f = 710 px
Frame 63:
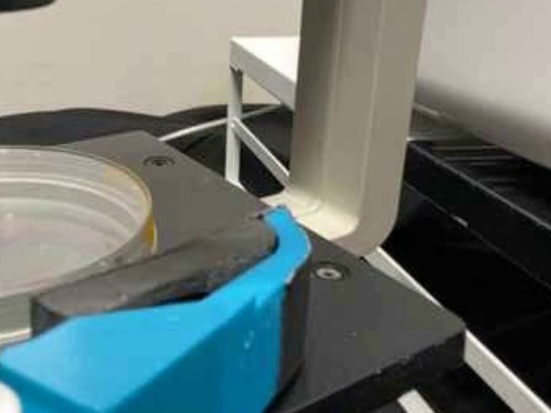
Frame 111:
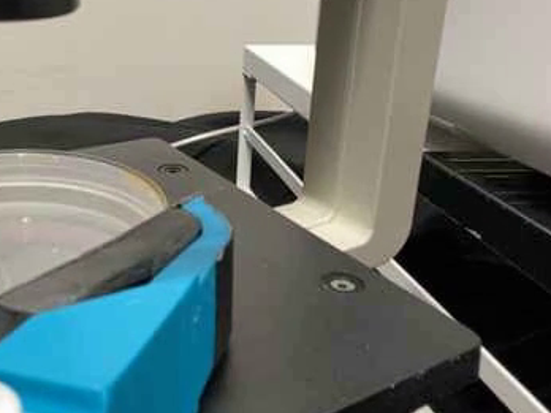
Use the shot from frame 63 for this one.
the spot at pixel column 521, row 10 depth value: 33.1 cm
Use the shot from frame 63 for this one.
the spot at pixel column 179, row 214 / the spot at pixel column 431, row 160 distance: 18.6 cm
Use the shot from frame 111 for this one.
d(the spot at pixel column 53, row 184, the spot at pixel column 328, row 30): 11.1 cm
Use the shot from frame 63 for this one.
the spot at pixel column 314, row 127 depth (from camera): 26.5 cm
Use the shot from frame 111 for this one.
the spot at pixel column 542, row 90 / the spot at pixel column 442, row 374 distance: 19.5 cm
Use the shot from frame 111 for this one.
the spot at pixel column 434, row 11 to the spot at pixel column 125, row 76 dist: 68.1 cm
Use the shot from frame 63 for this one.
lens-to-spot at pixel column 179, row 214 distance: 23.8 cm
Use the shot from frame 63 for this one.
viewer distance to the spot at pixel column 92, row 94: 86.2 cm
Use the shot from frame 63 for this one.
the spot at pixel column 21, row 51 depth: 80.7 cm
